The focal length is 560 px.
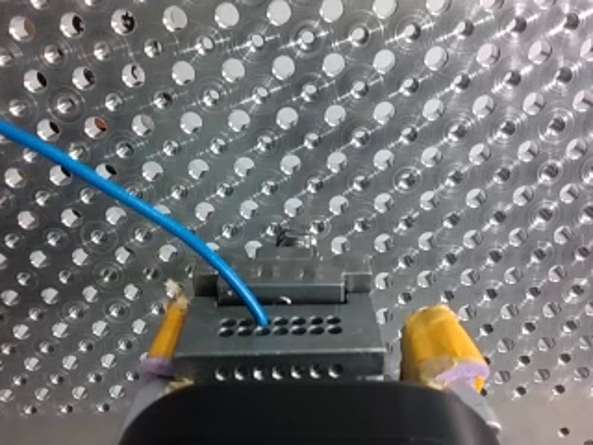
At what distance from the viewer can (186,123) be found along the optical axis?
0.23 metres

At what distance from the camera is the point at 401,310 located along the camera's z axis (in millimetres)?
266

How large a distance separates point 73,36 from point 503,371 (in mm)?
251

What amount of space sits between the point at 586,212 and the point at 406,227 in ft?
0.26

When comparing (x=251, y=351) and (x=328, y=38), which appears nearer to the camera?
(x=251, y=351)

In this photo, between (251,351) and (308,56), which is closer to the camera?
(251,351)

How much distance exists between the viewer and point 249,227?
0.25m

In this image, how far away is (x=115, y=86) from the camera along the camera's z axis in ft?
0.74

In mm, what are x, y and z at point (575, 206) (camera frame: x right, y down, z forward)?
(121, -7, 243)

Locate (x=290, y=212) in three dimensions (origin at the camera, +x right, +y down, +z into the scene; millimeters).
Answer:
(-3, -5, 248)

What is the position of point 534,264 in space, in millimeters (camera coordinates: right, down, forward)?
(109, 19, 254)

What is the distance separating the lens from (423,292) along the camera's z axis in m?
0.26

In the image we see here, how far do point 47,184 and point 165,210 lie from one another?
52mm

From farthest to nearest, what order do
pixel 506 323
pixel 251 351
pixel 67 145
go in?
pixel 506 323 → pixel 67 145 → pixel 251 351

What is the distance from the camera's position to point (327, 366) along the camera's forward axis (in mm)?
120

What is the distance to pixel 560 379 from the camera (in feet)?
0.92

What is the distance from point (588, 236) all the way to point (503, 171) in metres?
0.05

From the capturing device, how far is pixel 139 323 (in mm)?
274

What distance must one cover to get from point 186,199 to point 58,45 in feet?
0.25

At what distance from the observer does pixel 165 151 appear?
0.24 meters

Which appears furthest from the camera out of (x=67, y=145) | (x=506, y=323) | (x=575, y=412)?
(x=575, y=412)

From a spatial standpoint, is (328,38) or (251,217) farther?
(251,217)

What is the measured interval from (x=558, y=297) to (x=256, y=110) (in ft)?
0.54
